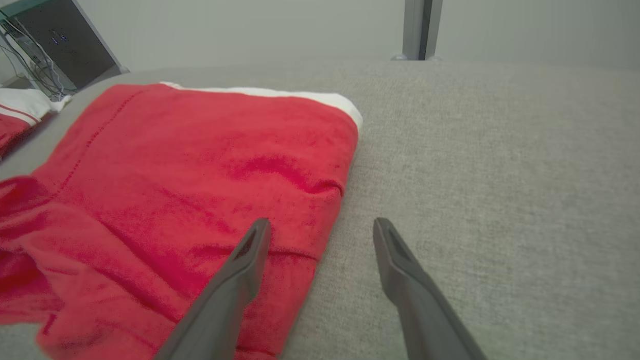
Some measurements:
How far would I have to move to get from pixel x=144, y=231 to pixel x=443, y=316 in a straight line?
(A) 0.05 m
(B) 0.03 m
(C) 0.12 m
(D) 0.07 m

(C) 0.12 m

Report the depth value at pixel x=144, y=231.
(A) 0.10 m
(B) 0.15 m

(A) 0.10 m

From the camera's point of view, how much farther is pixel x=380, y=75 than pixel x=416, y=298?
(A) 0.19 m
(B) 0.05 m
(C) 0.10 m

(A) 0.19 m

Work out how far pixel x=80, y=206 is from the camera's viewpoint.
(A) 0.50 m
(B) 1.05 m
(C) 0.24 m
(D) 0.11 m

(D) 0.11 m

